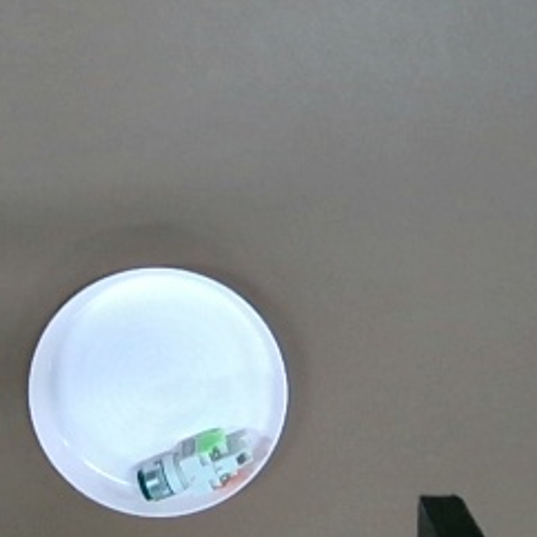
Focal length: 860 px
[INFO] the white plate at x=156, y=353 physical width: 0.182 m
